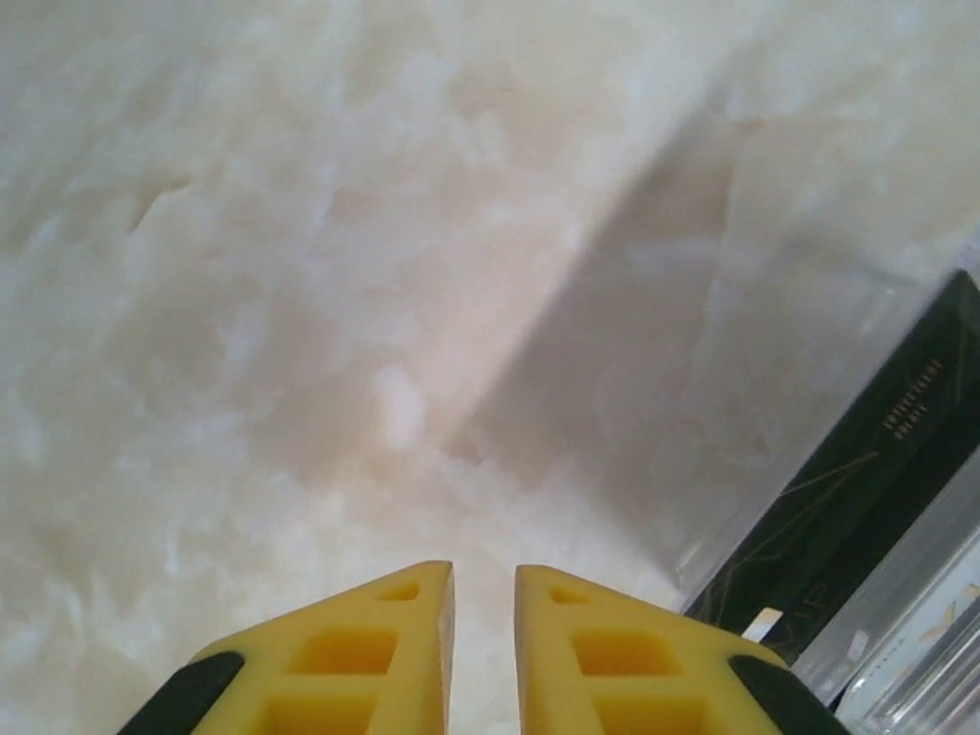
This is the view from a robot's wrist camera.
### Say the move that gets the fingers lined up with the dark card at (881,475).
1. 8 cm to the left, 0 cm up
2. 8 cm to the right, 0 cm up
2

